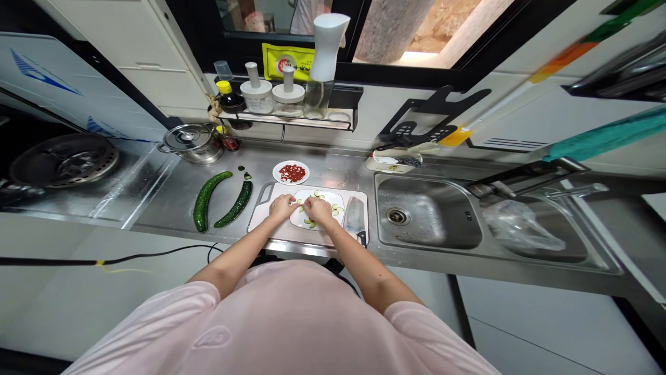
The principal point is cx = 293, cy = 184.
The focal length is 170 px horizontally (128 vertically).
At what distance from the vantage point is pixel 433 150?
1.840 feet

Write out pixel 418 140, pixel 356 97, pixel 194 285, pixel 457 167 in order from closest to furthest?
1. pixel 194 285
2. pixel 356 97
3. pixel 418 140
4. pixel 457 167

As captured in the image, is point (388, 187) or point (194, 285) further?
point (388, 187)

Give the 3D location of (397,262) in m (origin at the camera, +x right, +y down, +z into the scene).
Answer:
(0.324, 0.321, 0.512)

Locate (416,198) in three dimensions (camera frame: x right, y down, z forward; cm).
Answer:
(62.0, 9.6, 82.6)

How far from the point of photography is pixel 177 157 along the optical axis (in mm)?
712

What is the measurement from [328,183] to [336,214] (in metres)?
0.17

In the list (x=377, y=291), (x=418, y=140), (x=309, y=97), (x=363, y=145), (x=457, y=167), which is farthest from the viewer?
(x=457, y=167)

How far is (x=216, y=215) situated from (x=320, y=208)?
366 millimetres

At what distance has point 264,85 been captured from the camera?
394 mm

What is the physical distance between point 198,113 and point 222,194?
40.7 cm

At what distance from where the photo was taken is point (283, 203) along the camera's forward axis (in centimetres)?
51.3

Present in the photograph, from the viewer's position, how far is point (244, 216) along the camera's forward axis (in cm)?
59.1

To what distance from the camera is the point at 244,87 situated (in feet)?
1.29

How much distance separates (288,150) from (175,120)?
0.47m

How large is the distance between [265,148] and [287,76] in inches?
16.48

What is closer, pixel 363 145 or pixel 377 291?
pixel 377 291

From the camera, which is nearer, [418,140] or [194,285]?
[194,285]

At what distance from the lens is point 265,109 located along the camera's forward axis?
1.426ft

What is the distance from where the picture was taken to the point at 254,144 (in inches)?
29.26

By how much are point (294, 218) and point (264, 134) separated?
1.496 feet

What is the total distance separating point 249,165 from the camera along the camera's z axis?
2.539 ft

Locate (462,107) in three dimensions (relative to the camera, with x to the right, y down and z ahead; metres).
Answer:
(0.457, -0.273, 0.446)
